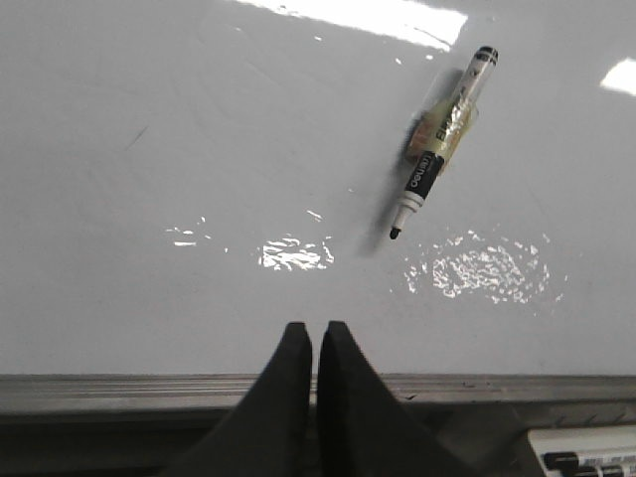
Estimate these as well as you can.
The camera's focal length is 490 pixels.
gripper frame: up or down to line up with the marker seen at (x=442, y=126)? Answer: up
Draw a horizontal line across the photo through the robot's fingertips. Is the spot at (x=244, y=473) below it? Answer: yes
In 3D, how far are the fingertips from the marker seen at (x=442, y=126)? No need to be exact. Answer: 210 mm
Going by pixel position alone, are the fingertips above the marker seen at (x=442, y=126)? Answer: no
